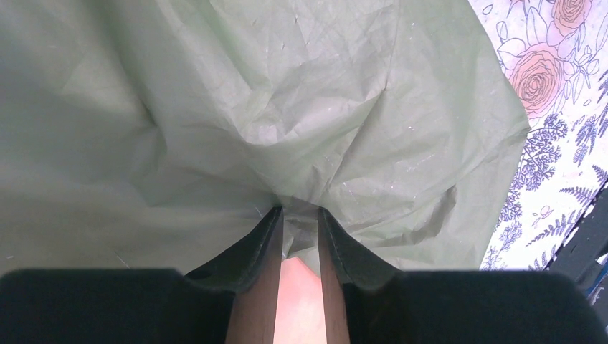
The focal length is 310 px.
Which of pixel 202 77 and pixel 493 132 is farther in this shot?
pixel 493 132

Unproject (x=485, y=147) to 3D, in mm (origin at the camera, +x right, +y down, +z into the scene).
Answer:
(95, -15, 161)

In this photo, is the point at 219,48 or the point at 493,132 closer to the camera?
the point at 219,48

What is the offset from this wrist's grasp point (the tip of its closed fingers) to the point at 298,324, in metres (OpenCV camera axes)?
(-0.002, 0.069, 0.031)

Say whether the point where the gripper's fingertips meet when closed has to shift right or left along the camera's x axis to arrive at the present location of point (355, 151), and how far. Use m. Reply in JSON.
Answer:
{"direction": "right", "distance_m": 0.024}

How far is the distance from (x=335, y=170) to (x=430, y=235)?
0.247 ft

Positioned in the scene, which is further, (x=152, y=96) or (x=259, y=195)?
(x=259, y=195)

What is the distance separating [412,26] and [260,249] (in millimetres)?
105

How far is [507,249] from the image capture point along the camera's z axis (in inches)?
8.29

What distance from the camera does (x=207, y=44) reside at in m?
0.09

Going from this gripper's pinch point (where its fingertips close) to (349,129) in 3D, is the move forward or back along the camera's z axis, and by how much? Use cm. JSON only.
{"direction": "back", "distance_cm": 2.4}

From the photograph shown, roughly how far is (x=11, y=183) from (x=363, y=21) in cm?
14.0

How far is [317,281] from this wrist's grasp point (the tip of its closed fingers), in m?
0.05

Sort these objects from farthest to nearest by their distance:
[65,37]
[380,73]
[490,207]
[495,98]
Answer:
[490,207] → [495,98] → [380,73] → [65,37]

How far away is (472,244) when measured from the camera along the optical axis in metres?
0.19

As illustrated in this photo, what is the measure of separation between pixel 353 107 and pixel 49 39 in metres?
0.10

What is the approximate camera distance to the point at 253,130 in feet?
0.35

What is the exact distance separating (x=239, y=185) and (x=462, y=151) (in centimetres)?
11.1

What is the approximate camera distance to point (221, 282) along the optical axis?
6.6cm

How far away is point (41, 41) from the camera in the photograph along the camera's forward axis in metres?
0.09

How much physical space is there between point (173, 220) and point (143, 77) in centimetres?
6.8

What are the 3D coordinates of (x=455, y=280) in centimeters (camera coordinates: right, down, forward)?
(1.6, 1.1, 3.3)

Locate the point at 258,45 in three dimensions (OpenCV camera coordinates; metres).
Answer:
(-0.015, -0.042, 0.100)

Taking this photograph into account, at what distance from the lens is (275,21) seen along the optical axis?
0.10 metres

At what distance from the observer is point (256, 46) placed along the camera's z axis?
0.10m

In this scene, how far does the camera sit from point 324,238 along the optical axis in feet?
0.38

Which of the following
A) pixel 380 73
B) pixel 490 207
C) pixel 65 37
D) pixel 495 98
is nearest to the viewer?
pixel 65 37
